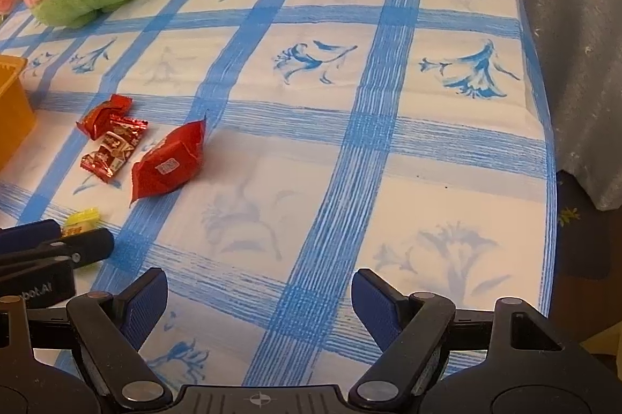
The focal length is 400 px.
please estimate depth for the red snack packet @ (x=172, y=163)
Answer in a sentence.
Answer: Relative to the camera, the red snack packet @ (x=172, y=163) sits at a depth of 0.233 m.
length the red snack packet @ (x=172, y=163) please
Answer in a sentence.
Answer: The maximum extent of the red snack packet @ (x=172, y=163) is roughly 0.061 m.
